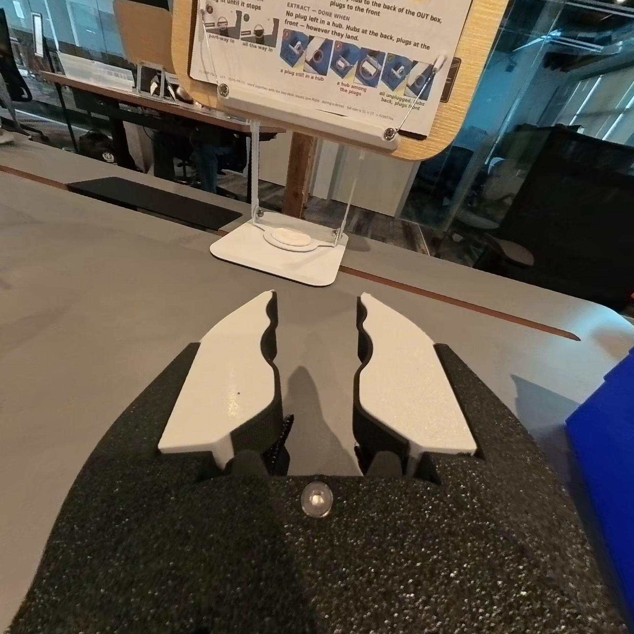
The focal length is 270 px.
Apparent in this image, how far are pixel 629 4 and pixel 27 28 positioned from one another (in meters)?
7.117

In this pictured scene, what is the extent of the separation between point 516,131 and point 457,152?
33.65 inches

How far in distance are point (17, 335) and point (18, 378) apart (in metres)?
0.044

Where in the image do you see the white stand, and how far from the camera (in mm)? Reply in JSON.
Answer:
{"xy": [281, 254], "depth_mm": 372}

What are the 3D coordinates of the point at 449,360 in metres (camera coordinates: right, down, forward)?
(0.042, 0.014, 0.085)

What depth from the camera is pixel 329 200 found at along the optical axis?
362.2 centimetres

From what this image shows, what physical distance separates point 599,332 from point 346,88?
1.595 feet

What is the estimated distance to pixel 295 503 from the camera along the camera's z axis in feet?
0.157

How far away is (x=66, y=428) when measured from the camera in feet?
0.486

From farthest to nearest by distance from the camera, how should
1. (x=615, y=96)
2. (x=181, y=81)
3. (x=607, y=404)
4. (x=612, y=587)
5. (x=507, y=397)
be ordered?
(x=615, y=96) → (x=181, y=81) → (x=507, y=397) → (x=607, y=404) → (x=612, y=587)

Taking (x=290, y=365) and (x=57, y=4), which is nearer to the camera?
(x=290, y=365)

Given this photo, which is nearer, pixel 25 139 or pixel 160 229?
pixel 160 229

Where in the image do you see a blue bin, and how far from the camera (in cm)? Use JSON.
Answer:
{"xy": [604, 446], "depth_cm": 18.4}

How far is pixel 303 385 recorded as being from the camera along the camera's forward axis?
0.674 ft

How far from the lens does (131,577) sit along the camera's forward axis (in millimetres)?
40

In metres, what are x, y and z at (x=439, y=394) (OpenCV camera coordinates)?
(0.034, 0.021, 0.073)

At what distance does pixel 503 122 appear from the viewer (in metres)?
3.025

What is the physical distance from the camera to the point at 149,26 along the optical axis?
52.62 inches

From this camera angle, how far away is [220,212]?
0.461 metres
